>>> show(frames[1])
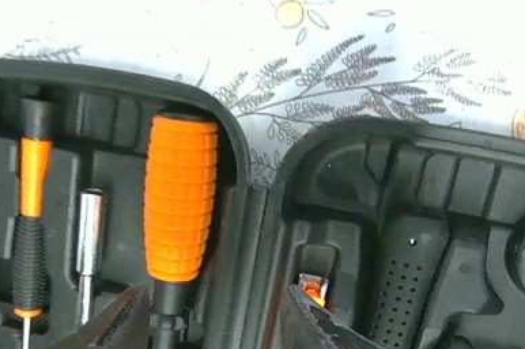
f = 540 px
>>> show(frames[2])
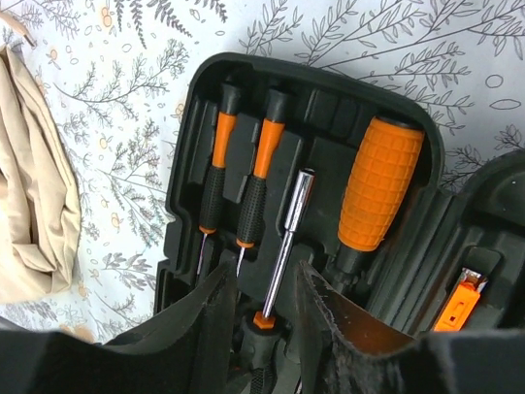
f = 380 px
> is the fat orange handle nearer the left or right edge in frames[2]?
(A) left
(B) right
(B)
